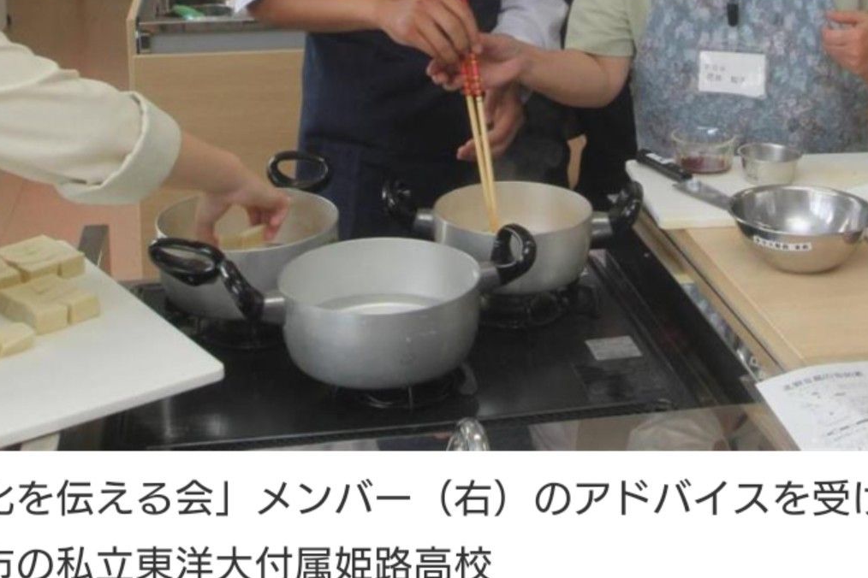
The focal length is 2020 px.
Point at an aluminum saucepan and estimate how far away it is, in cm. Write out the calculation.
Pixel: (366, 304)
Edge pixels: (156, 259), (527, 270)
Apparent span = √((527 - 156)² + (270 - 259)²) = 371 px
True span ≈ 38.0 cm
Distance = focal length × true span / apparent span = 2020 × 38.0 / 371 = 206.9 cm
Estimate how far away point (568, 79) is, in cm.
268.2
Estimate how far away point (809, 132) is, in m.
2.72
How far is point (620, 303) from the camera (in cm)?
225.0
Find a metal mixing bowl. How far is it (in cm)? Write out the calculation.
Pixel: (801, 226)
Edge pixels: (734, 218), (865, 231)
Apparent span = √((865 - 734)² + (231 - 218)²) = 132 px
True span ≈ 14.8 cm
Distance = focal length × true span / apparent span = 2020 × 14.8 / 132 = 226.5 cm
